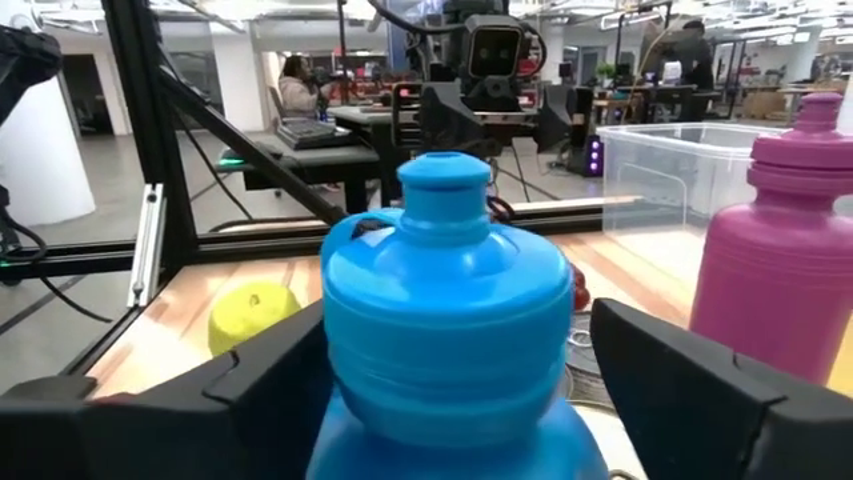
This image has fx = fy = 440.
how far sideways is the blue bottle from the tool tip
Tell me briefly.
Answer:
About 0.007 m left, I think.
